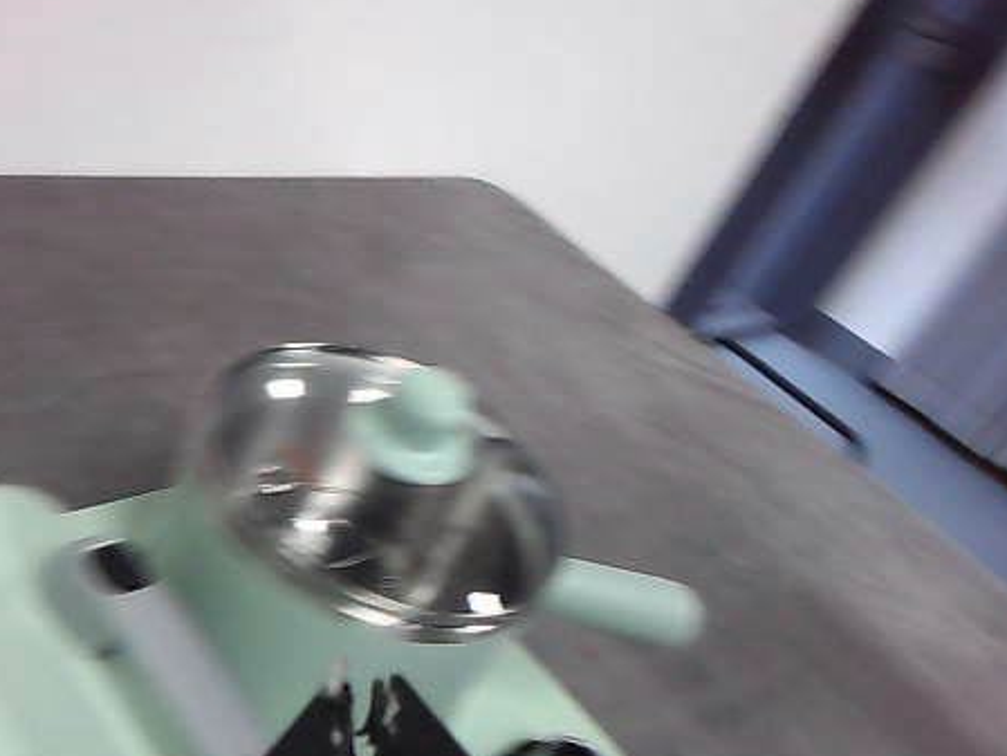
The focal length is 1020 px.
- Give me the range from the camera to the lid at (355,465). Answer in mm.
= 417
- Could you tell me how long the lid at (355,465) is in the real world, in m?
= 0.152
